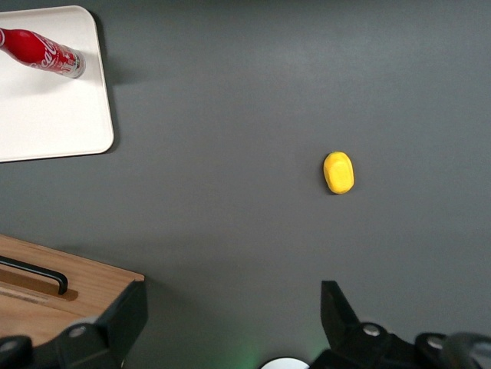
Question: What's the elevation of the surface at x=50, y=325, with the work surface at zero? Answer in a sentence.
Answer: Its height is 19.6 centimeters.

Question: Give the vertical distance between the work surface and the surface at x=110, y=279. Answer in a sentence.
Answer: It's 5.2 centimeters up.

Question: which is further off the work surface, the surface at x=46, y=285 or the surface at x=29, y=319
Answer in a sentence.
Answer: It's the surface at x=29, y=319.

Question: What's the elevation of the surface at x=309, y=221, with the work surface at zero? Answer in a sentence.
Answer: It's 0.0 centimeters up.

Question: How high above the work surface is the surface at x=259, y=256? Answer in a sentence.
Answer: It's 0.0 centimeters up.

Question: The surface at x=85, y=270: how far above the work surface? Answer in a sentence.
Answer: Its height is 4.2 centimeters.

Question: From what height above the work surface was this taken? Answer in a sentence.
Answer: The camera is at 58.0 centimeters.

